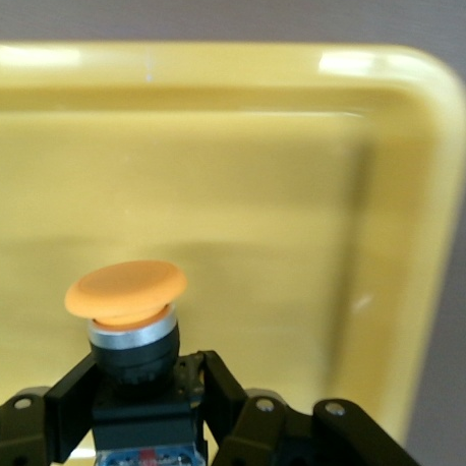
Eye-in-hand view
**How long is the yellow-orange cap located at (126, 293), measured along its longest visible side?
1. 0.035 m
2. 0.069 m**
1

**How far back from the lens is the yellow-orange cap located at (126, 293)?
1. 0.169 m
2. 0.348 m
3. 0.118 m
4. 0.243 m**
3

